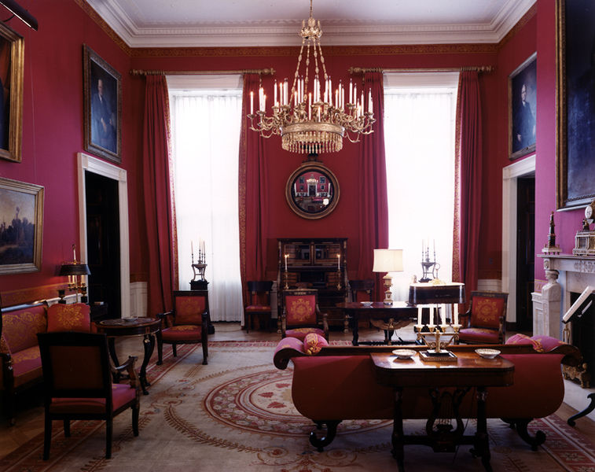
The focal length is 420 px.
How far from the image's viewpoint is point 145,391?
15.3 feet

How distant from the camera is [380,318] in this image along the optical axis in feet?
18.6

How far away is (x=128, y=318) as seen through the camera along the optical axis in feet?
16.7

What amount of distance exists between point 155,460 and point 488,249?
6.93 m

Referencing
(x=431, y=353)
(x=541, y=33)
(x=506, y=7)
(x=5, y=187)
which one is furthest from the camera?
(x=506, y=7)

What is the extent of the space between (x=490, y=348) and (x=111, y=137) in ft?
21.6

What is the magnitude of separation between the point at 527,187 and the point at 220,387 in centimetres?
636

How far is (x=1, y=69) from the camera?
458cm

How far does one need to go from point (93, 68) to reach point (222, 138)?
2.64 m

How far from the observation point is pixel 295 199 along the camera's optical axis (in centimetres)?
820

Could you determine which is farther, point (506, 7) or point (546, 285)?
point (506, 7)

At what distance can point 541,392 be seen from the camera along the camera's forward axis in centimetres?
312

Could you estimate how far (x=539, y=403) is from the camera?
314 centimetres

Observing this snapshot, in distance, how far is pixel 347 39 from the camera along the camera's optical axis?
26.3 feet

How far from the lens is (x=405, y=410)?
320cm

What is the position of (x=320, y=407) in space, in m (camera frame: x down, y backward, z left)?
(1.30, -3.21, -0.17)

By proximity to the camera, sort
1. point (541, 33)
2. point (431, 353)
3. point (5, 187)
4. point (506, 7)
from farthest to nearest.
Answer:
point (506, 7), point (541, 33), point (5, 187), point (431, 353)

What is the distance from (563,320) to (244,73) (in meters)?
6.63

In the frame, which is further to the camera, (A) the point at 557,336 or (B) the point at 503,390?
(A) the point at 557,336

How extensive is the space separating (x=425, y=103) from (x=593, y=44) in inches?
156

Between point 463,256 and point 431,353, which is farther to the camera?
point 463,256

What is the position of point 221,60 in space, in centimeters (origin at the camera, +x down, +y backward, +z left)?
(-338, -818, 147)

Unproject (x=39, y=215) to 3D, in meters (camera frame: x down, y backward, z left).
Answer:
(-0.25, -5.17, 3.15)
